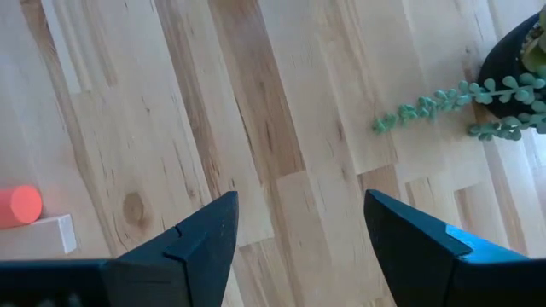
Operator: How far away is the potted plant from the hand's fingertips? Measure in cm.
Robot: 22.8
